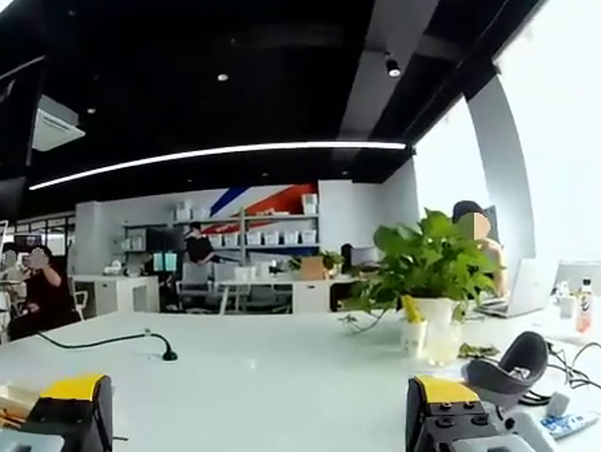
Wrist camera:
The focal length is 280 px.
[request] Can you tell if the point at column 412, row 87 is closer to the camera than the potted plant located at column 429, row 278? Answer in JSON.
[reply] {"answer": false}
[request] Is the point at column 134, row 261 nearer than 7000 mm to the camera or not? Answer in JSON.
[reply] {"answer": true}
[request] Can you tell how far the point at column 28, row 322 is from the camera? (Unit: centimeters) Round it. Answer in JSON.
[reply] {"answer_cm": 130}
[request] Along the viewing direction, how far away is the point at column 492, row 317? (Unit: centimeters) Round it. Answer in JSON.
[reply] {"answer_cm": 83}
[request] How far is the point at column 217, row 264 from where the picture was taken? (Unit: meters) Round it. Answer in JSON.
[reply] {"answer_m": 4.46}
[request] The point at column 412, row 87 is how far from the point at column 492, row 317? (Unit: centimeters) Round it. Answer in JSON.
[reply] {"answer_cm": 276}
